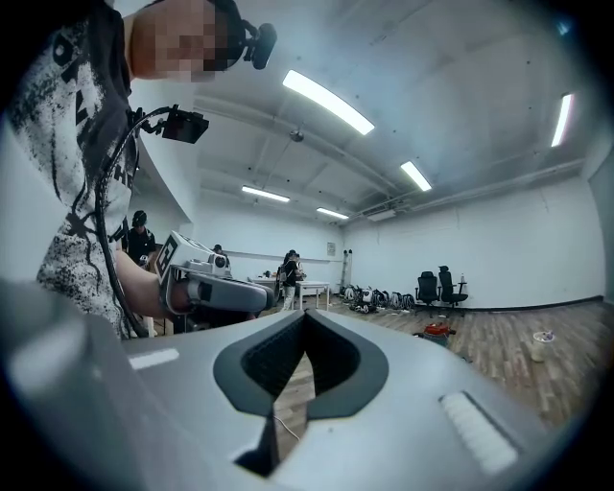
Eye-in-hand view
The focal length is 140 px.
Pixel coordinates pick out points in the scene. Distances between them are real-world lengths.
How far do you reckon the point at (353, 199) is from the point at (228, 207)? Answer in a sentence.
Going straight from the point at (353, 199) to the point at (228, 207) covers 4.20 m.
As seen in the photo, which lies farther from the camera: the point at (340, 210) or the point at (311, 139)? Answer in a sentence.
Of the point at (340, 210) and the point at (311, 139), the camera is farther from the point at (340, 210).
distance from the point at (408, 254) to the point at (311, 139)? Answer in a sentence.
The 3D distance between the point at (408, 254) and the point at (311, 139) comes to 4.27 m.
